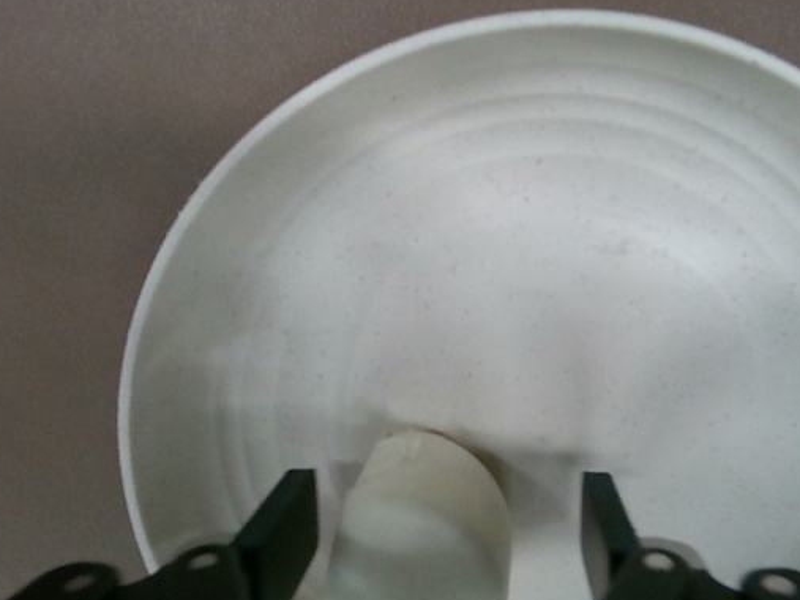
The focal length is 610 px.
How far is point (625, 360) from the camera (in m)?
0.151
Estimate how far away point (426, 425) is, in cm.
15.8
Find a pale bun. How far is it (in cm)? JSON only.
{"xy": [420, 537], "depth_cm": 12.6}
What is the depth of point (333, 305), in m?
0.150
